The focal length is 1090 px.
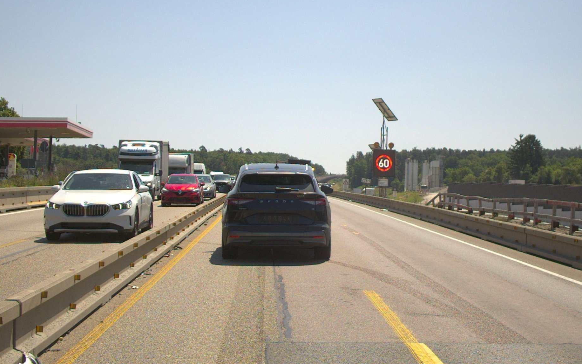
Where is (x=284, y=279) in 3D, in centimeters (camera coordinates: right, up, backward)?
(-9, -133, -1500)

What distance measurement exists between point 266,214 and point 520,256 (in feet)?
20.8

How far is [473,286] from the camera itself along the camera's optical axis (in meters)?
14.5

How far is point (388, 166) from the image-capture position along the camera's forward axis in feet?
216

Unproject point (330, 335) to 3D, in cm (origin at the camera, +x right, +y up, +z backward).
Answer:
(37, -142, -1014)

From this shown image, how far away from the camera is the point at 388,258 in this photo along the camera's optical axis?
62.3 feet

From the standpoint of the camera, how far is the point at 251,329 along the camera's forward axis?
33.9ft

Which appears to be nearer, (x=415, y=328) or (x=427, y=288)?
(x=415, y=328)

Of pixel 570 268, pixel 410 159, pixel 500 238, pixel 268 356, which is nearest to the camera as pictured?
pixel 268 356

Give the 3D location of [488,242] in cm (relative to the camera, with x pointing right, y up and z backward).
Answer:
(455, -138, -2511)

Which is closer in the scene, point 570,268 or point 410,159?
point 570,268

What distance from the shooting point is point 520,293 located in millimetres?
13746

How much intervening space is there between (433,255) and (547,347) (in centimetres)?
1021

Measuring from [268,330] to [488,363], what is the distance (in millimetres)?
2446

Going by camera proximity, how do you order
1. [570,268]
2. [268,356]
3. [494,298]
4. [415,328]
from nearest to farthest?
[268,356], [415,328], [494,298], [570,268]

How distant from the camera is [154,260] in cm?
1630

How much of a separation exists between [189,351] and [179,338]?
0.82 meters

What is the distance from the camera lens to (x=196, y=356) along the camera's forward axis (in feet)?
29.3

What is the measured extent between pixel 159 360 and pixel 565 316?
16.5 feet

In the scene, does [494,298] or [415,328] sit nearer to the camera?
[415,328]

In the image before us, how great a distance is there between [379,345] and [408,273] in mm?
6841

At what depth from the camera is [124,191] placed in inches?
938

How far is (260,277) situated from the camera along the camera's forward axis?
15.3 m
